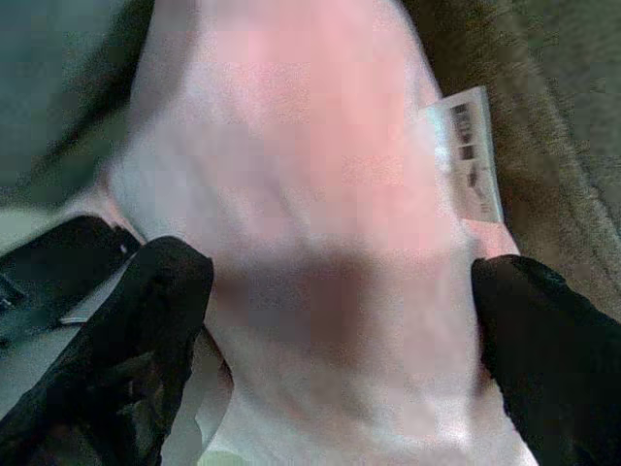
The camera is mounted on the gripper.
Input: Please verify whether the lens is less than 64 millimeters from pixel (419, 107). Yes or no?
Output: No
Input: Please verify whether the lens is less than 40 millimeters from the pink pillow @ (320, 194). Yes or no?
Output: No
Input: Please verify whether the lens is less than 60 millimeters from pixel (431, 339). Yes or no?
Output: No
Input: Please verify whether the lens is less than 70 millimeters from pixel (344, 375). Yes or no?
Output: No
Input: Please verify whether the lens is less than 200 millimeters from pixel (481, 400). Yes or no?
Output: Yes
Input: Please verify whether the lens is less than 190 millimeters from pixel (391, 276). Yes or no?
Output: Yes
